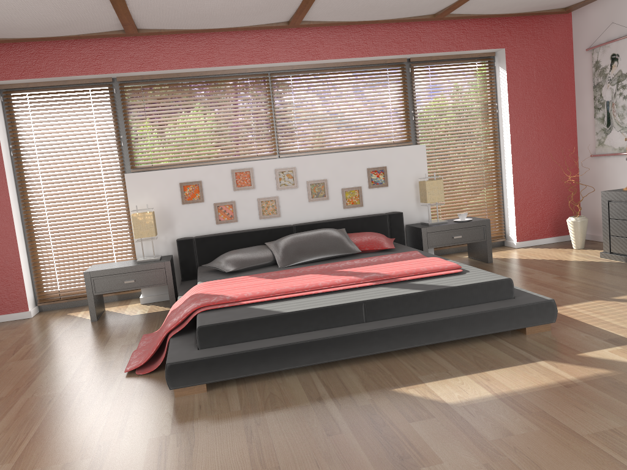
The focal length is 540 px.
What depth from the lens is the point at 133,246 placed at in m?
5.21

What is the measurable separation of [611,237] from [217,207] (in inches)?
140

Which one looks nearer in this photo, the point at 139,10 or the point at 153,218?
the point at 139,10

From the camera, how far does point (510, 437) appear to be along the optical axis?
6.63ft

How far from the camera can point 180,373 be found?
2.70 m

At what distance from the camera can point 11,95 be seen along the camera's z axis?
4894 mm

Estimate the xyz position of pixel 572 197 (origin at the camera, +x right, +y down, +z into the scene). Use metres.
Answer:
(2.57, -0.37, 5.39)

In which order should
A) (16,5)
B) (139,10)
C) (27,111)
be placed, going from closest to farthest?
(16,5) → (139,10) → (27,111)

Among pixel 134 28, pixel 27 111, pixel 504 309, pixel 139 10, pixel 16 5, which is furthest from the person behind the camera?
pixel 27 111

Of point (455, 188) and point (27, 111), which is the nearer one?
point (27, 111)

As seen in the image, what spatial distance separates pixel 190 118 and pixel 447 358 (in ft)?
11.4

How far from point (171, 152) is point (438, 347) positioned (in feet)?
10.9

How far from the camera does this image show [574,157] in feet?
19.4

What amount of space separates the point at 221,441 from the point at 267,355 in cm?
62

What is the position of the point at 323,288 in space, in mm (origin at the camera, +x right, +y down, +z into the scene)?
(62, 329, 3333)

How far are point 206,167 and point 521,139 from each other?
10.9 ft

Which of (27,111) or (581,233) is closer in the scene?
(27,111)

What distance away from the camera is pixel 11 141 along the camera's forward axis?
495 centimetres

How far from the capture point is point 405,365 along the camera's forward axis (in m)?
2.85

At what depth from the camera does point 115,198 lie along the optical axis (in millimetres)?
5153

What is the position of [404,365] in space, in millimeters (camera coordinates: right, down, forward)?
(475, 684, 2839)

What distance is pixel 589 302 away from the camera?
362cm

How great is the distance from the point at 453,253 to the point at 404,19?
248 cm
